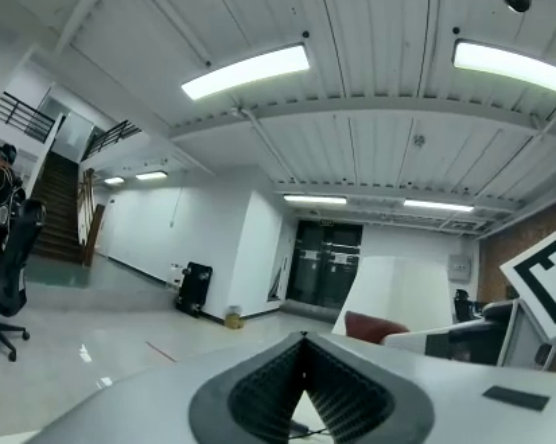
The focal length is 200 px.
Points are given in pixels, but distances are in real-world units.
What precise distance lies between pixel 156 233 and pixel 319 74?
13.916ft

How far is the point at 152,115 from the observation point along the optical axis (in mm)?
2643

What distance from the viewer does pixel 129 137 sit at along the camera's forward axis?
3770 mm

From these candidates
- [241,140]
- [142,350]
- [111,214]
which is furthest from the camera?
[111,214]

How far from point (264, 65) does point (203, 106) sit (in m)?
1.459

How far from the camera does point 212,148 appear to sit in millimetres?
3370

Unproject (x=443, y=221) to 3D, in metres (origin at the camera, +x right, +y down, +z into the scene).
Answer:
(3.701, -0.062, 3.714)

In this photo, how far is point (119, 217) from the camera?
5.009m

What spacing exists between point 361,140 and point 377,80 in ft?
3.103

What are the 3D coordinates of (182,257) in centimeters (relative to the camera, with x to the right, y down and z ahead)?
(-183.0, 66.1, 369.7)

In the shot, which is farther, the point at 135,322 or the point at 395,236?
the point at 395,236

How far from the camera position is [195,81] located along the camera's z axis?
1.556 meters

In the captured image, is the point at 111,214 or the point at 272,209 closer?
the point at 272,209

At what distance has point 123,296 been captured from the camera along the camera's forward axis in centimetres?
251.2

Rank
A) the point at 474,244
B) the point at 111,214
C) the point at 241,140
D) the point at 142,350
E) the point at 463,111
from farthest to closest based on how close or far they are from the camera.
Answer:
the point at 111,214
the point at 474,244
the point at 241,140
the point at 142,350
the point at 463,111

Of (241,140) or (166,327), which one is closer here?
(166,327)

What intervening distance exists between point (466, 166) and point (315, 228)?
3.805 m

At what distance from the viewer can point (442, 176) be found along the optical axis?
8.418 ft

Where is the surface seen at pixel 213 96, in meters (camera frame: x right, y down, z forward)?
(-0.802, -1.525, 2.242)

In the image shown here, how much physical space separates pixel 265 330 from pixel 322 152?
303.4 cm

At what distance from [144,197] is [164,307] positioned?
3.021 meters

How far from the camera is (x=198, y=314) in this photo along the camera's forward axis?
123.56 inches

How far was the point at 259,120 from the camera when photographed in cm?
225.7
